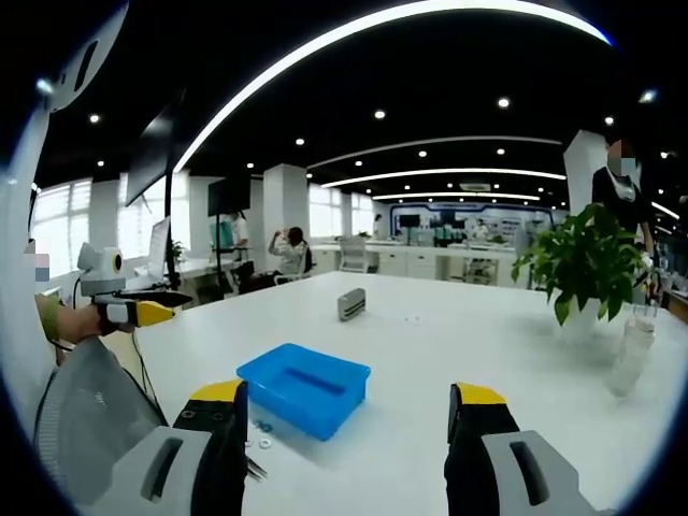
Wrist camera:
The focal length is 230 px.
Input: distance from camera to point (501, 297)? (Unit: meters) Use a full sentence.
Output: The camera is separated from point (501, 297) by 0.746m.
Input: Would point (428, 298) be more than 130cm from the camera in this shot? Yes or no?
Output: No.
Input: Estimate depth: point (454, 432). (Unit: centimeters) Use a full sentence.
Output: In this image, the depth of point (454, 432) is roughly 9.5cm.
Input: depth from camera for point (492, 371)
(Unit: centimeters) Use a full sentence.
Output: From the viewpoint of this photo, point (492, 371) is 32.8cm away.
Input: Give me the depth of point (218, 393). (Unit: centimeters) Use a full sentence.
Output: Point (218, 393) appears at a camera distance of 11.6cm.
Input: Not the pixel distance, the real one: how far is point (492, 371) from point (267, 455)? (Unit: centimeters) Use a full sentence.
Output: The 3D distance between point (492, 371) and point (267, 455) comes to 38.7cm.
